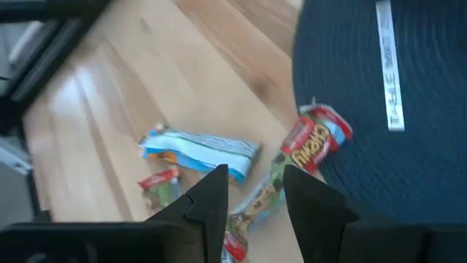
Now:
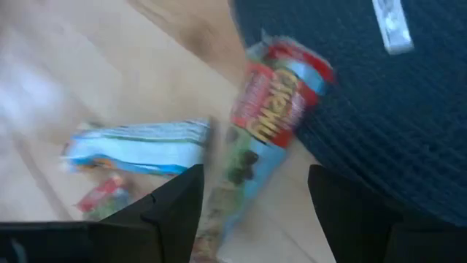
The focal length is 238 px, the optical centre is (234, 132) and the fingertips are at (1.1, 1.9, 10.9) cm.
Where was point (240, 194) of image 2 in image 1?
[277, 197]
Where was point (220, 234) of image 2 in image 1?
[253, 224]
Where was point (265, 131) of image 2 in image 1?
[302, 160]
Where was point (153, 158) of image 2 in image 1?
[214, 161]
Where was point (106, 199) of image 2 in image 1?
[164, 183]
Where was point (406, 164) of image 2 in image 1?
[388, 203]
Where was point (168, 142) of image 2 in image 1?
[228, 152]
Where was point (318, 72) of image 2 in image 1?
[343, 131]
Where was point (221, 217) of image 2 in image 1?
[259, 210]
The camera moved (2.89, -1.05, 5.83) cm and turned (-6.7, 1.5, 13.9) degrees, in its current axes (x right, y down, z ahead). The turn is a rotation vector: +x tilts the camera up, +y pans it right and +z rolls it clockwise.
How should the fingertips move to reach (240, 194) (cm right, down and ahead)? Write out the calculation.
In image 1: (277, 197)
Lens distortion: small
With the camera's turn undone = (277, 197) rotated by (6.7, -1.5, -13.9) degrees = (280, 157)
Shift in x = 280 - 240 = 40 px
Pixels from centre = 280 - 234 = 46 px
Depth = (focal length * move right - pixels from centre * move ahead) / shift = (238 * 2.89 - 46 * 5.83) / 40 = (687.82 - 268.18) / 40 = 419.64 / 40 = 10.5 cm
Right of the camera = (x - centre x) * depth / focal length = (240 - 234) * 10.5 / 238 = 0.3 cm
Down from the camera = (y - centre y) * depth / focal length = (194 - 132) * 10.5 / 238 = 2.7 cm
Offset = (right, down, depth) - fingertips = (0.3, 2.7, 10.5) - (1.1, 1.9, 10.9) = (-0.8, 0.8, -0.4) cm
Is that point where the fingertips would close? yes
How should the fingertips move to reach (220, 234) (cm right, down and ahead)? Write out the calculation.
In image 1: (253, 224)
Lens distortion: small
With the camera's turn undone = (253, 224) rotated by (6.7, -1.5, -13.9) degrees = (264, 187)
Shift in y = 187 - 234 = -47 px
Pixels from centre = 187 - 132 = 55 px
Depth = (focal length * move down - pixels from centre * move ahead) / shift = (238 * (-1.05) - 55 * 5.83) / (-47) = (-249.9 - 320.65) / (-47) = -570.55 / (-47) = 12.1 cm
Right of the camera = (x - centre x) * depth / focal length = (220 - 234) * 12.1 / 238 = -0.7 cm
Down from the camera = (y - centre y) * depth / focal length = (234 - 132) * 12.1 / 238 = 5.2 cm
Offset = (right, down, depth) - fingertips = (-0.7, 5.2, 12.1) - (1.1, 1.9, 10.9) = (-1.8, 3.3, 1.2) cm
Is that point where the fingertips would close? no
